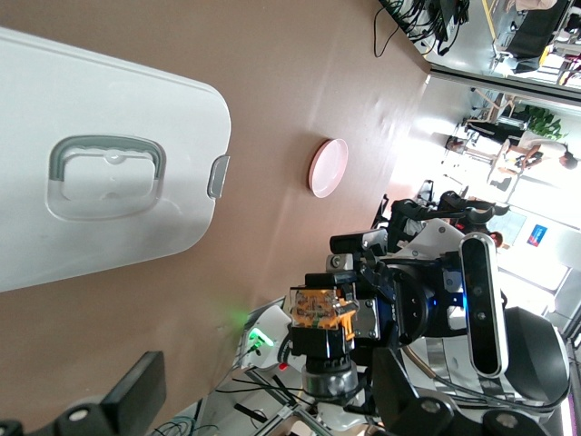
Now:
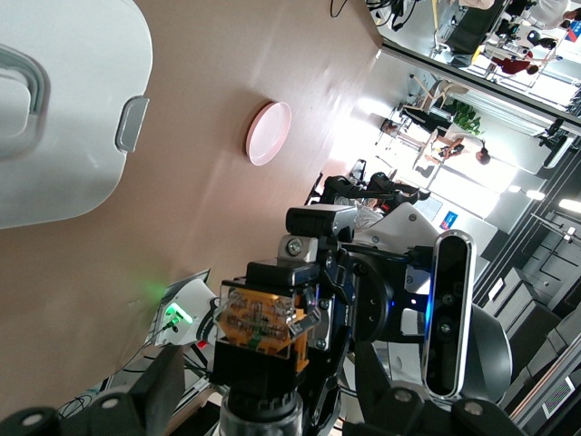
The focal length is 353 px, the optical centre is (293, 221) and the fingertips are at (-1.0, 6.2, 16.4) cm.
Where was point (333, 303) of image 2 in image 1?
[376, 302]
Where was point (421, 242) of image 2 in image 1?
[451, 248]
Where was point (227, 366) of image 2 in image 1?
[301, 341]
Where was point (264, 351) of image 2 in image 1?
[322, 327]
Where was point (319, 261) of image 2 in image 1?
[355, 269]
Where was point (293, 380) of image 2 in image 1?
[344, 346]
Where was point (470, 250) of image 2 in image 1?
[487, 247]
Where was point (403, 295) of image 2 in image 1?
[444, 295]
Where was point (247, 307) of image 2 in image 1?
[308, 301]
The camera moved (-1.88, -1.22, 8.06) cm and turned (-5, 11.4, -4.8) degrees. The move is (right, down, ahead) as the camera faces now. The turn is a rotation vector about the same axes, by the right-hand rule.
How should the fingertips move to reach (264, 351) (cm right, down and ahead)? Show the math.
Match in image 1: (322, 327)
Lens distortion: small
Corrected for the turn = (322, 327) rotated by (5, -11.4, 4.8) degrees = (244, 294)
Parallax in y = 294 − 351 = -57 px
Pixels from centre = 294 − 221 = 73 px
Depth = (focal length × move down − pixels from centre × move ahead) ÷ parallax = (353 × (-1.22) − 73 × 8.06) ÷ (-57) = (-430.66 − 588.38) ÷ (-57) = -1019.04 ÷ (-57) = 17.9 cm
Right of the camera = (x − centre x) × depth ÷ focal length = (264 − 293) × 17.9 ÷ 353 = -1.5 cm
Down from the camera = (y − centre y) × depth ÷ focal length = (351 − 221) × 17.9 ÷ 353 = 6.6 cm
Offset = (right, down, depth) − fingertips = (-1.5, 6.6, 17.9) − (-1.0, 6.2, 16.4) = (-0.5, 0.4, 1.5) cm
If I closed now, would that point be between the fingertips? maybe
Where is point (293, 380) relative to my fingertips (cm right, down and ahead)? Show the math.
Match in image 1: (344, 346)
Lens distortion: small
Corrected for the turn = (344, 346) rotated by (5, -11.4, 4.8) degrees = (264, 312)
Parallax in y = 312 − 380 = -68 px
Pixels from centre = 312 − 221 = 91 px
Depth = (focal length × move down − pixels from centre × move ahead) ÷ parallax = (353 × (-1.22) − 91 × 8.06) ÷ (-68) = (-430.66 − 733.46) ÷ (-68) = -1164.12 ÷ (-68) = 17.1 cm
Right of the camera = (x − centre x) × depth ÷ focal length = (293 − 293) × 17.1 ÷ 353 = 0.0 cm
Down from the camera = (y − centre y) × depth ÷ focal length = (380 − 221) × 17.1 ÷ 353 = 7.7 cm
Offset = (right, down, depth) − fingertips = (0.0, 7.7, 17.1) − (-1.0, 6.2, 16.4) = (1.0, 1.5, 0.7) cm
If I closed now, would that point be between the fingertips? maybe
